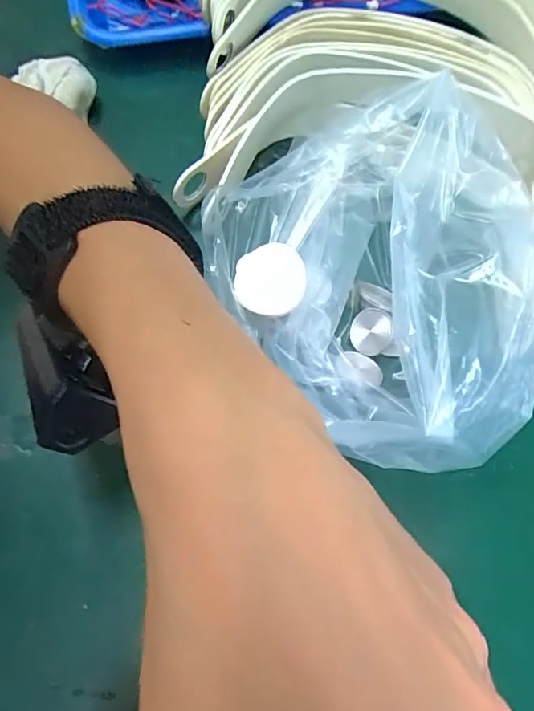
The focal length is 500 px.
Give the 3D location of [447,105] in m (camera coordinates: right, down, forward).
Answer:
(0.082, -0.114, 0.222)

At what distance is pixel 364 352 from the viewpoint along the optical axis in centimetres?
26.8

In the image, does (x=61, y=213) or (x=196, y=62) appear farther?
(x=196, y=62)

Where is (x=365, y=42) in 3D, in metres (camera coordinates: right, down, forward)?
(0.065, -0.207, 0.319)

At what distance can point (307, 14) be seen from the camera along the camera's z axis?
1.048ft

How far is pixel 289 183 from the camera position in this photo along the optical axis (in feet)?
0.850

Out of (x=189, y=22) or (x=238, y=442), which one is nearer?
(x=238, y=442)

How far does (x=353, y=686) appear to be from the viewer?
101 mm

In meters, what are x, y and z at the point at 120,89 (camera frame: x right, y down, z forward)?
(-0.104, -0.189, 0.342)

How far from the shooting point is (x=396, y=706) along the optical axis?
3.98 inches

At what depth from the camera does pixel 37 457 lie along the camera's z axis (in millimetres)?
251

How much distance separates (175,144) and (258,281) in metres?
0.150

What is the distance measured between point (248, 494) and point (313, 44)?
31.6 centimetres

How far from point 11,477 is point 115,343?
0.511ft

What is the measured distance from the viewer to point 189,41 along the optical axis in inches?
12.89

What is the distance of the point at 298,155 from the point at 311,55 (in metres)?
0.101

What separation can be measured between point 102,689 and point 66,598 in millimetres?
41

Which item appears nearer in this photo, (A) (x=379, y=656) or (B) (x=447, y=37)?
(A) (x=379, y=656)

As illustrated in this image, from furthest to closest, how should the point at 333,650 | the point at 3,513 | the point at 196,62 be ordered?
the point at 196,62, the point at 3,513, the point at 333,650

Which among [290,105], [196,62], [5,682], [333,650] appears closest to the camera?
[333,650]

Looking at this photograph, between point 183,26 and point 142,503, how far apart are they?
0.339m

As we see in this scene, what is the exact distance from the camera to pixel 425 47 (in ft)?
1.056

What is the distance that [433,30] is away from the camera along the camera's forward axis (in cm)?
32.5
